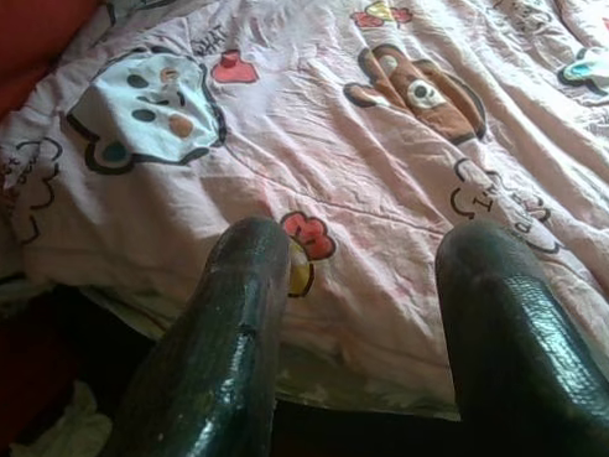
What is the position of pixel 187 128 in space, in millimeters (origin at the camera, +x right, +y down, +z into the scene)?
(-129, -110, 547)

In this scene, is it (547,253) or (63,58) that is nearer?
(547,253)

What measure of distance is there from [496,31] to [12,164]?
71.6 cm

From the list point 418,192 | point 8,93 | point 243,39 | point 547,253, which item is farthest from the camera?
point 243,39

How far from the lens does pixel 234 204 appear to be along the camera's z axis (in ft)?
1.620

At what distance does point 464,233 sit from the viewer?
96 millimetres

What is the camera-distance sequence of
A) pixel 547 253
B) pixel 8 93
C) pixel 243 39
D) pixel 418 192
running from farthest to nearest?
pixel 243 39
pixel 8 93
pixel 418 192
pixel 547 253

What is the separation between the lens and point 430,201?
516 millimetres

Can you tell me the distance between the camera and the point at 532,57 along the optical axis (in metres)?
0.740

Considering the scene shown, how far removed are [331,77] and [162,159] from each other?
0.266 metres

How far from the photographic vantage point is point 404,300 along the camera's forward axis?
0.446 meters

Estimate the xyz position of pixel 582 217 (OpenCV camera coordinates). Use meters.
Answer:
(0.291, -0.012, 0.507)

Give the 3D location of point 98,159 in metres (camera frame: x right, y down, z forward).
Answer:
(-0.213, -0.072, 0.519)

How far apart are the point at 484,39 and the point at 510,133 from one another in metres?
0.249

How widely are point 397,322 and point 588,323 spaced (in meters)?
0.164

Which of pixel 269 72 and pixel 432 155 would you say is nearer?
pixel 432 155

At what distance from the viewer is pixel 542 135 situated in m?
0.608

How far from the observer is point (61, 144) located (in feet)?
1.758

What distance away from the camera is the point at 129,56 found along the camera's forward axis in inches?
23.65

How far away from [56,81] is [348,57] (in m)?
0.380

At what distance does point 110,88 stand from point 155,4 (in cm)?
29.4

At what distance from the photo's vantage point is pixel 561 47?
2.385ft

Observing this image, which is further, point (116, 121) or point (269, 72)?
point (269, 72)
